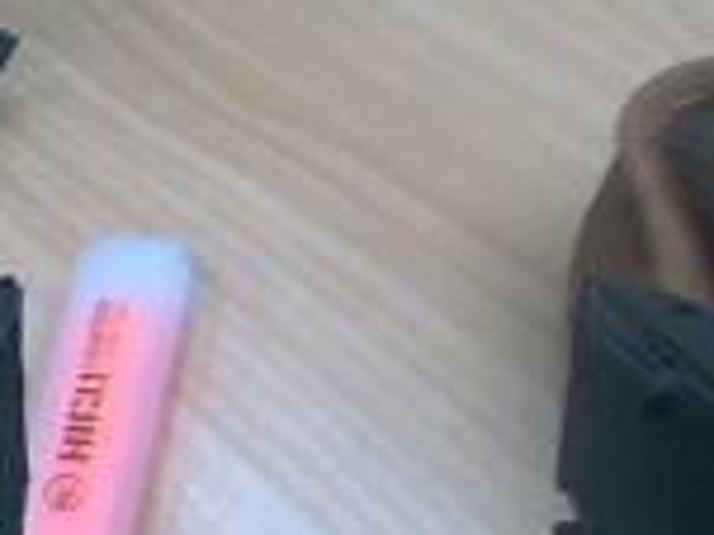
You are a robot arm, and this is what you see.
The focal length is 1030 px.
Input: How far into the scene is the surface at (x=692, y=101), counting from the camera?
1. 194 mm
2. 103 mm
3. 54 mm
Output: 1
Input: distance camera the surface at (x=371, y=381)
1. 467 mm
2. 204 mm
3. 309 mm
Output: 2
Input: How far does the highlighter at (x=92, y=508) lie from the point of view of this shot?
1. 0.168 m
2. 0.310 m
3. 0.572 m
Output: 1
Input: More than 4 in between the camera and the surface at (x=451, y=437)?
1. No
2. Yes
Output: 2
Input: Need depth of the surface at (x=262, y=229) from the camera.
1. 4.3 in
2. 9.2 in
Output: 2
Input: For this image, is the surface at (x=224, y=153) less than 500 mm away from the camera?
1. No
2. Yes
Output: 2
